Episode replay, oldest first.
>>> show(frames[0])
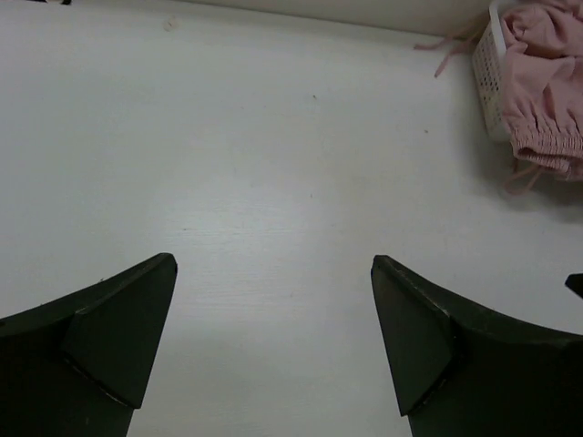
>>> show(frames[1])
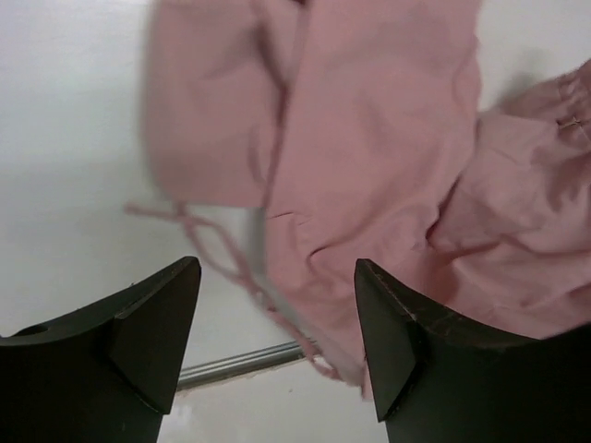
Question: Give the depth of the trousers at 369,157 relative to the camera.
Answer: About 33.2cm.

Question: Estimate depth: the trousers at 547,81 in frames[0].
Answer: About 53.8cm.

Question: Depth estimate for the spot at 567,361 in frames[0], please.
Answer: About 4.7cm.

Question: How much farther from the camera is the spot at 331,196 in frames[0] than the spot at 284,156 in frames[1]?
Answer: 24.7cm.

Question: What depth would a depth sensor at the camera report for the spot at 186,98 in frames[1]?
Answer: About 28.2cm.

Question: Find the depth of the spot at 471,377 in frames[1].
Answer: About 5.5cm.

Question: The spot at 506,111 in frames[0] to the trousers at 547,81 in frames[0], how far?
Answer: About 8.5cm.

